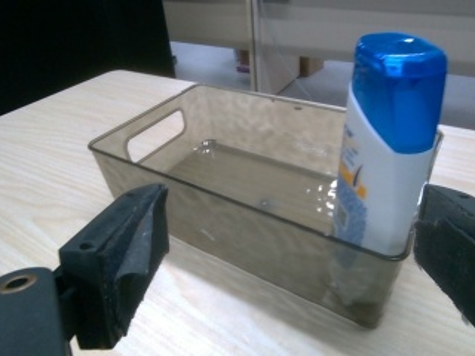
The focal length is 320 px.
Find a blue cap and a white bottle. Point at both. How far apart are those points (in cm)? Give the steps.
Blue cap: pixel (398, 88), depth ≈ 13.1 cm
White bottle: pixel (391, 159), depth ≈ 14.3 cm
Offset in the image plane ≈ 2.8 cm
Depth offset = 14.3 − 13.1 = 1.2 cm
Distance = √(offset in the image plane² + depth offset²) = √(2.8² + 1.2²) = 3.0 cm
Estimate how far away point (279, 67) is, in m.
1.782
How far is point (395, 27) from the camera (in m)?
1.269
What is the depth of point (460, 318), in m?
0.217
